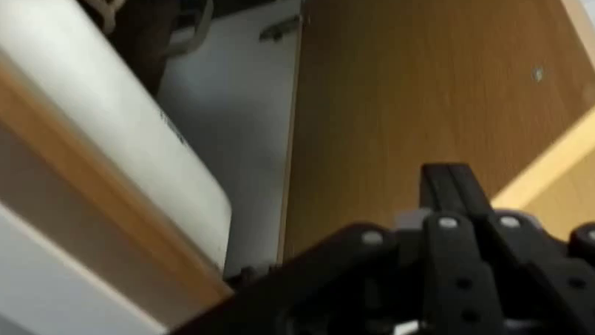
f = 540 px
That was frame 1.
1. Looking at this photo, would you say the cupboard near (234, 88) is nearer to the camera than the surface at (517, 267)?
Nope.
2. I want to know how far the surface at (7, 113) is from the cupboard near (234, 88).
About 62.6 centimetres.
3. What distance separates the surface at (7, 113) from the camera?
About 28.8 centimetres.
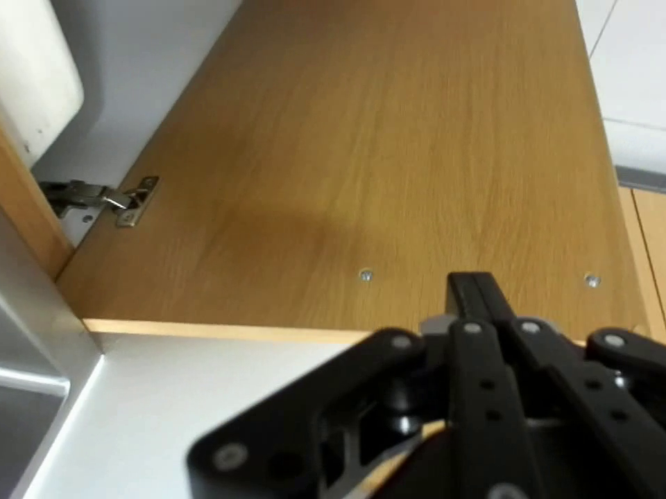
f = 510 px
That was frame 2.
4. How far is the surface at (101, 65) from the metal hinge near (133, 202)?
About 26.7 centimetres.
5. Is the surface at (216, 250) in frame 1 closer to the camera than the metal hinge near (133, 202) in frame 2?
Nope.
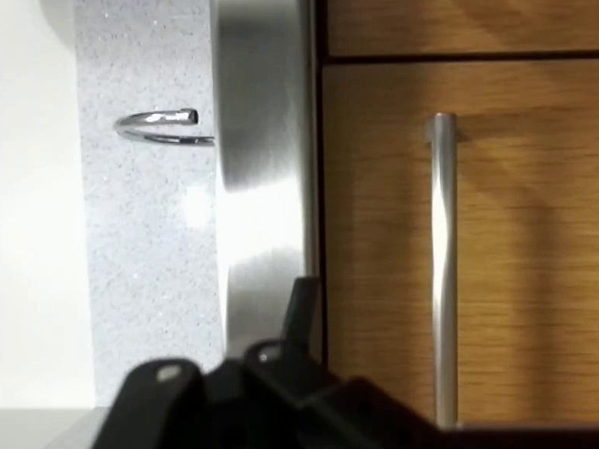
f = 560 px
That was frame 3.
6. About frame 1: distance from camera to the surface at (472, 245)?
About 11.5 centimetres.
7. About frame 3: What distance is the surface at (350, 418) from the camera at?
About 8.7 centimetres.
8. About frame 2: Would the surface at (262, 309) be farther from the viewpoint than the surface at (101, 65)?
Nope.
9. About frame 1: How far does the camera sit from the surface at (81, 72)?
About 43.1 centimetres.
